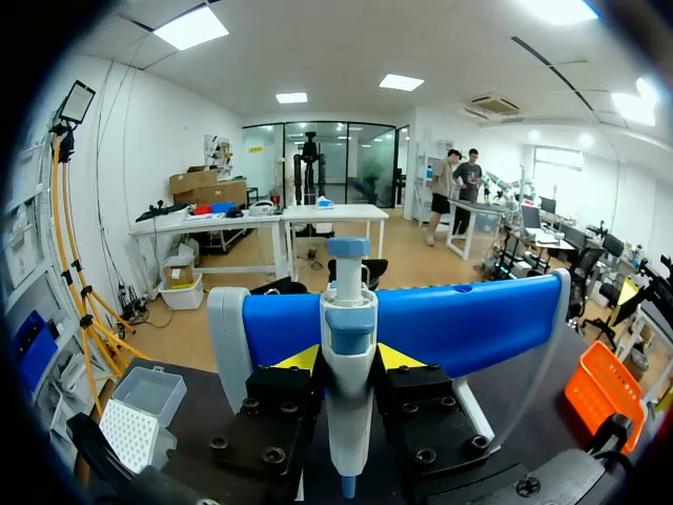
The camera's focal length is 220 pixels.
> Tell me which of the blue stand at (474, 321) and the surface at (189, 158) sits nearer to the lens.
The blue stand at (474, 321)
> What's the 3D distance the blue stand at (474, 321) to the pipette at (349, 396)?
~0.09 m
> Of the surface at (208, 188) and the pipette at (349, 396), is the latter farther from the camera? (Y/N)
N
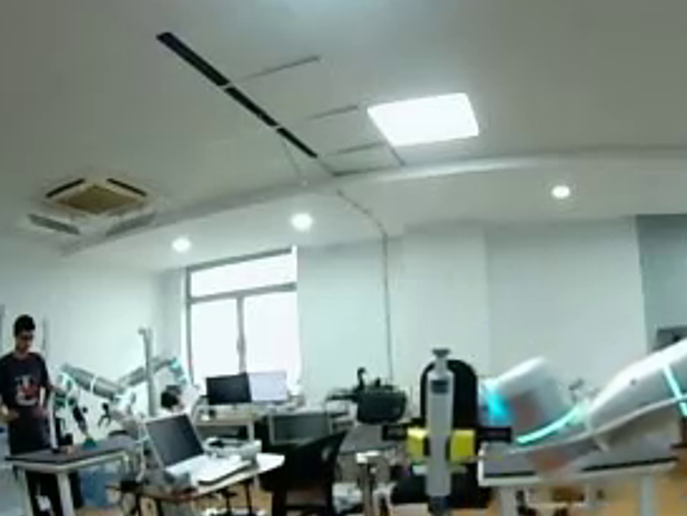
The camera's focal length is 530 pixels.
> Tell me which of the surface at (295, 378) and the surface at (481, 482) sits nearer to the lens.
The surface at (481, 482)
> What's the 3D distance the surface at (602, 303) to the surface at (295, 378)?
~3.33 m
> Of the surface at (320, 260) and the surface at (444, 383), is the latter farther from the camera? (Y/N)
N
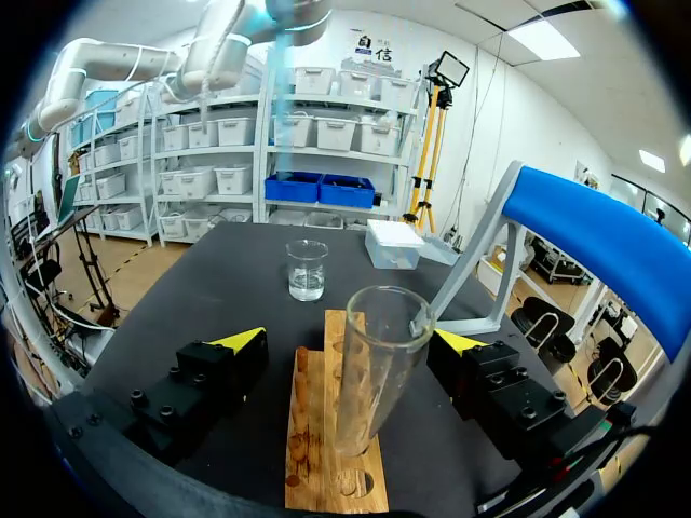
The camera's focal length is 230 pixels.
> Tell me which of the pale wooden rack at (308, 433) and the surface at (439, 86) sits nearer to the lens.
The pale wooden rack at (308, 433)
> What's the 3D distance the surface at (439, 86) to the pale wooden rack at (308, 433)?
~1.85 m
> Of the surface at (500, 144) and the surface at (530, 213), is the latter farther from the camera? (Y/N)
N
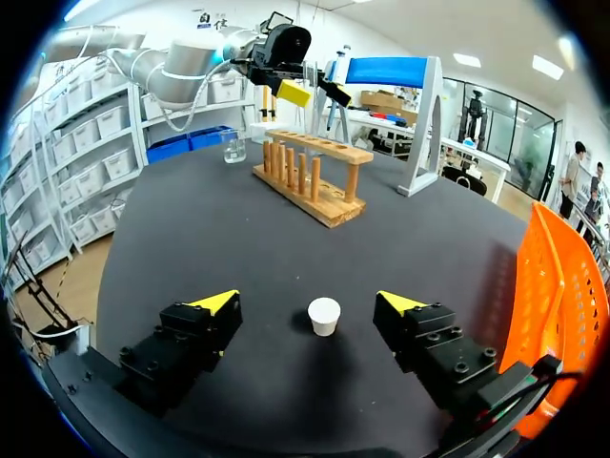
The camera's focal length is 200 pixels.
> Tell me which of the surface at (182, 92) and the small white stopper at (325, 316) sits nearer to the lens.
The small white stopper at (325, 316)
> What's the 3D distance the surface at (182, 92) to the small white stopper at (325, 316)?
~0.43 m
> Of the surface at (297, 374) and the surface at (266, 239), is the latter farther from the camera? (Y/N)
Y
